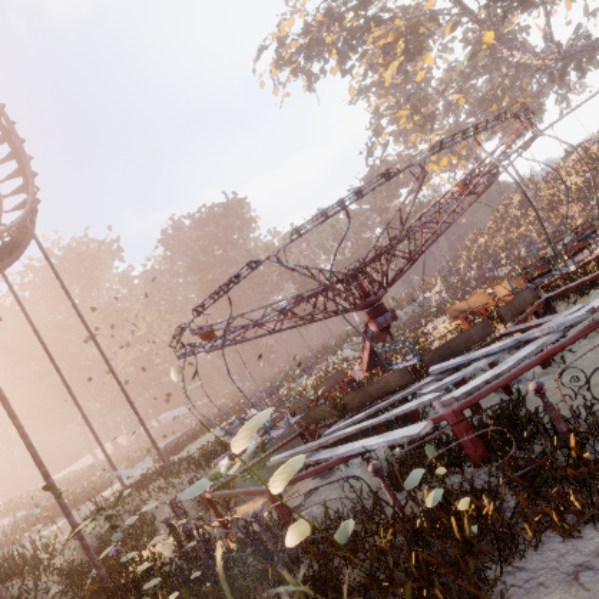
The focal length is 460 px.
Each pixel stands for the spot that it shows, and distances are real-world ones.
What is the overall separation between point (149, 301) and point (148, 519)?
6380 centimetres

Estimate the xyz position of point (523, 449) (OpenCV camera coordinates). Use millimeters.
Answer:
(2707, 1857, 5662)

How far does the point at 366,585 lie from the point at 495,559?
1272 mm

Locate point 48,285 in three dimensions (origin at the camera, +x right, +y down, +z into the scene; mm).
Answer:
(-36670, -1747, 64322)

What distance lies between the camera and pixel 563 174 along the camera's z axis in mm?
37895

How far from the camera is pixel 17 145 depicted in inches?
790

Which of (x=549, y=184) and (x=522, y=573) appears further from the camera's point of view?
(x=549, y=184)

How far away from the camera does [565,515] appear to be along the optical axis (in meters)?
4.42

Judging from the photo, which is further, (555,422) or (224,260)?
(224,260)

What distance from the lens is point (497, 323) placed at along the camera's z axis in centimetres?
1370

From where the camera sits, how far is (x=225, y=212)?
68.5m

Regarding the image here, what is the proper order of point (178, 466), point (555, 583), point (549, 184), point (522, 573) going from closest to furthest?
point (555, 583)
point (522, 573)
point (178, 466)
point (549, 184)

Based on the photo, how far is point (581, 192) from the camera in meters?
32.5

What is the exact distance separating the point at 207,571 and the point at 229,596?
2.63 metres

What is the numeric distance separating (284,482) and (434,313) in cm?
2732

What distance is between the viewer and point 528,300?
9.76 metres

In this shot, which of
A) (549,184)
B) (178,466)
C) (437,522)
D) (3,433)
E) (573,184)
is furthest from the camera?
(3,433)

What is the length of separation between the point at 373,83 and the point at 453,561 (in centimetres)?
6654

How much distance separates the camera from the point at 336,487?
26.7 feet

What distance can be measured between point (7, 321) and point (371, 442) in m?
77.1

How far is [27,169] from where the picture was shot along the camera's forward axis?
19801 mm

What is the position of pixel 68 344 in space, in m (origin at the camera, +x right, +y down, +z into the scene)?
(-32.37, 6.47, 61.10)

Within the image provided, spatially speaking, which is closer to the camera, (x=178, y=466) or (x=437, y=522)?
(x=437, y=522)
